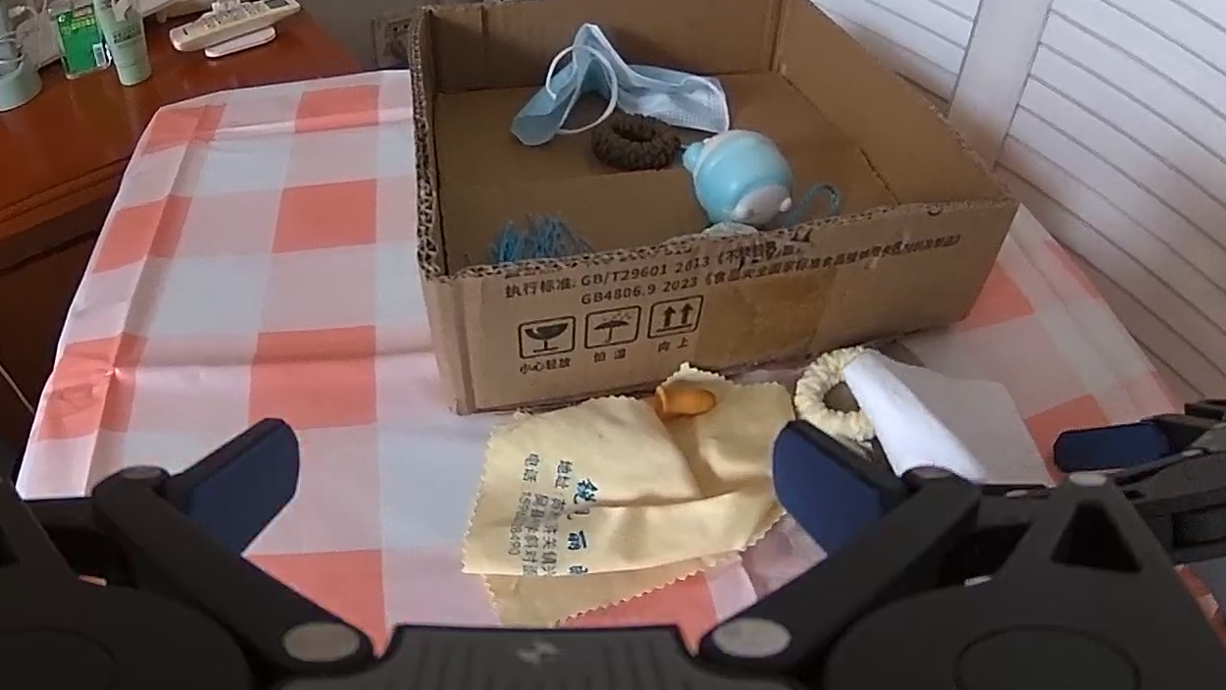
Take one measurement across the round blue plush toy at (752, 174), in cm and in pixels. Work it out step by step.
Physical size ≈ 4.5 cm
Edges: (696, 196), (787, 162)
Size in pixels = √((787 − 696)² + (196 − 162)²) = 97 px
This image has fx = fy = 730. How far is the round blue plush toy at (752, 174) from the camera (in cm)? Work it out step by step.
Depth = focal length × physical size ÷ size in pixels = 730 × 4.5 ÷ 97 = 33.9 cm
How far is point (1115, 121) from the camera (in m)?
0.36
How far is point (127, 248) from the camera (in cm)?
36.0
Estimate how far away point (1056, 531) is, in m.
0.06
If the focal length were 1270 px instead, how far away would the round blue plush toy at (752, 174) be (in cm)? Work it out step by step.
Depth = focal length × physical size ÷ size in pixels = 1270 × 4.5 ÷ 97 = 58.9 cm
